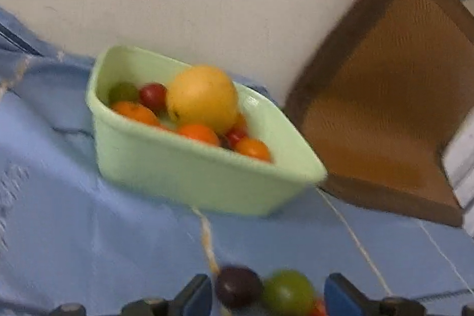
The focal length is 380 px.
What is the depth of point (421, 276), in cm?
33.6
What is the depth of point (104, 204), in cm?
20.4
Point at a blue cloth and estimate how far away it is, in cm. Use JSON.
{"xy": [12, 162], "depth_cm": 18.4}
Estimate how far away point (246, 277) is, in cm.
19.3
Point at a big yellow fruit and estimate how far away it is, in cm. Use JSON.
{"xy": [203, 99], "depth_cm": 29.0}
